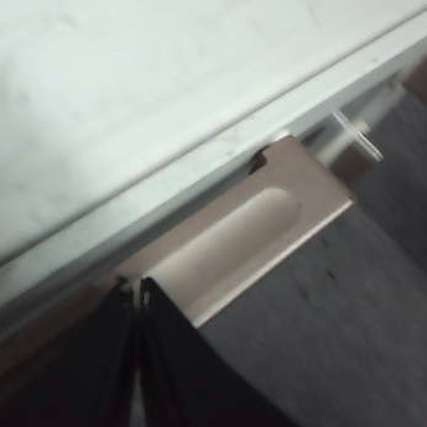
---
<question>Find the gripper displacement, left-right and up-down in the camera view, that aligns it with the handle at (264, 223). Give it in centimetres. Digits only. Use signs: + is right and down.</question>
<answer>3.1, -0.9</answer>
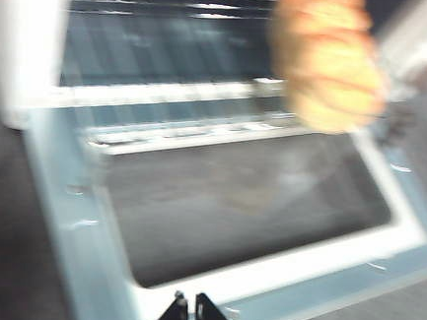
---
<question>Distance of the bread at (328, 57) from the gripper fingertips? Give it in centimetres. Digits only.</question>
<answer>20.5</answer>
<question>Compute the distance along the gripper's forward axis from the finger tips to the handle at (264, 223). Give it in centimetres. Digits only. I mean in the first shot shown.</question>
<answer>0.9</answer>
